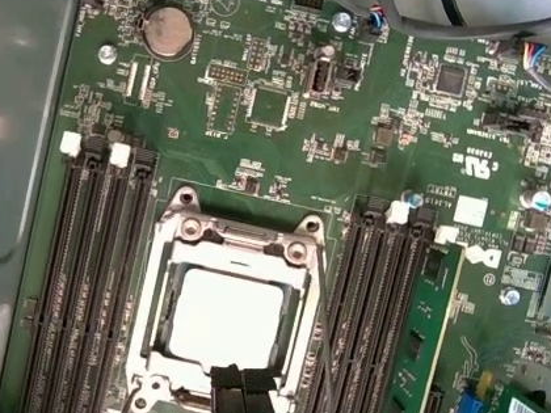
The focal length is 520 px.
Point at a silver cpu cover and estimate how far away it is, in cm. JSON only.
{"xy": [231, 291], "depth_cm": 21.9}
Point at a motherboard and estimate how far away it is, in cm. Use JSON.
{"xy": [336, 202], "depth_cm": 22.5}
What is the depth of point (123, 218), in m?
0.22
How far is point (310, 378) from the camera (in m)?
0.23
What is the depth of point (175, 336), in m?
0.22
